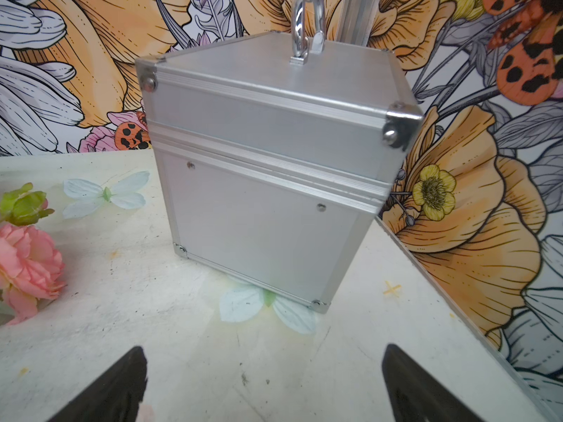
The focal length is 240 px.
1. Of the two, pixel (528,168) and pixel (380,202), which is closest to the camera?
pixel (380,202)
2. How much further away from here is pixel (403,257) than pixel (315,391) in centimeters?
11 cm
3. I need to know which of pixel (61,80) and pixel (398,294) is farther from the camera.
pixel (61,80)
4. Please report the distance between the lens and pixel (155,349). Give it in centimeters.
17 cm
